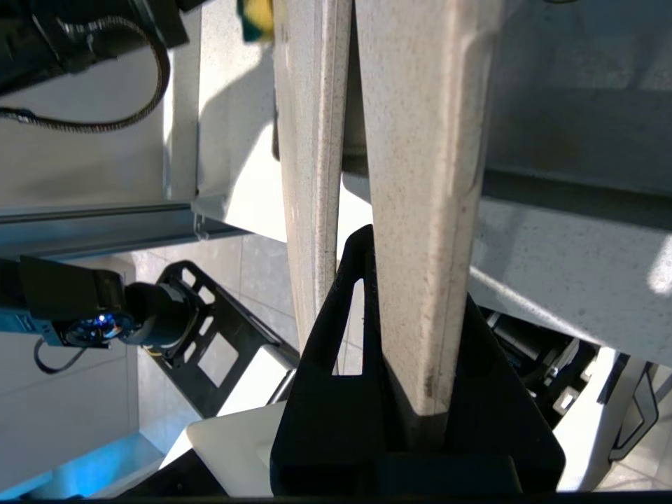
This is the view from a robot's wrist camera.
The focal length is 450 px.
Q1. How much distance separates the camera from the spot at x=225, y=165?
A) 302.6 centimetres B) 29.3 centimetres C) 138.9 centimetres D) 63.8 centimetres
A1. D) 63.8 centimetres

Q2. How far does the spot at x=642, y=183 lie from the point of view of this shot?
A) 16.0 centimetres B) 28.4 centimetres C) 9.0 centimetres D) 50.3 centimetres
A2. D) 50.3 centimetres

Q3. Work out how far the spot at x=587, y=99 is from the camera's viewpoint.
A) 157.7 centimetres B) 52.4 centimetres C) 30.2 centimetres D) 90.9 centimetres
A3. B) 52.4 centimetres

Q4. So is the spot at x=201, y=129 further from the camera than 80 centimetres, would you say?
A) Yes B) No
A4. B) No

